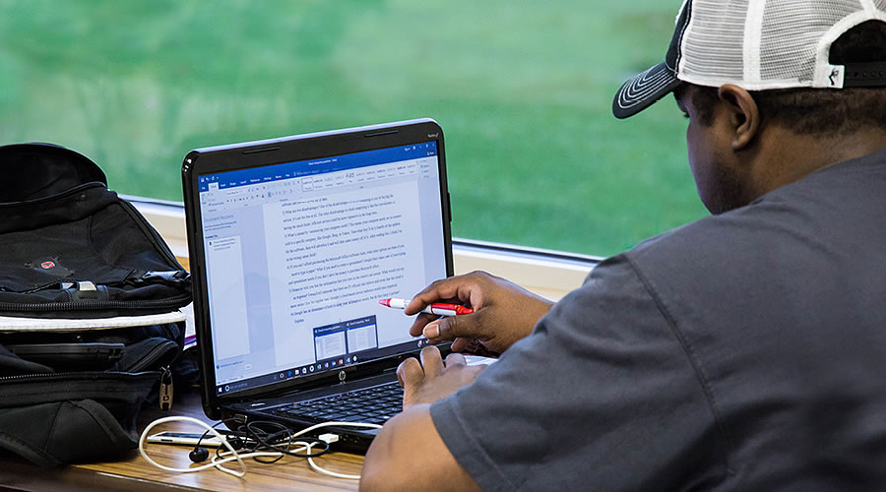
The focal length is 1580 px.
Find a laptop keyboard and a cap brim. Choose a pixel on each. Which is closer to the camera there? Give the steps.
Laptop keyboard: at (349, 405), depth ≈ 186.0 cm
Cap brim: at (644, 91), depth ≈ 163.5 cm
Depths: 163.5 < 186.0
Closer to the camera: cap brim
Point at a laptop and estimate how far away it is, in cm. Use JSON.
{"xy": [312, 270], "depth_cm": 189.9}
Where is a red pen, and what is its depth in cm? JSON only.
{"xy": [429, 309], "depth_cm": 192.5}
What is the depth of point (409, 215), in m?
1.970
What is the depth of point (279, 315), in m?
1.875
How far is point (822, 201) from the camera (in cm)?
143.5
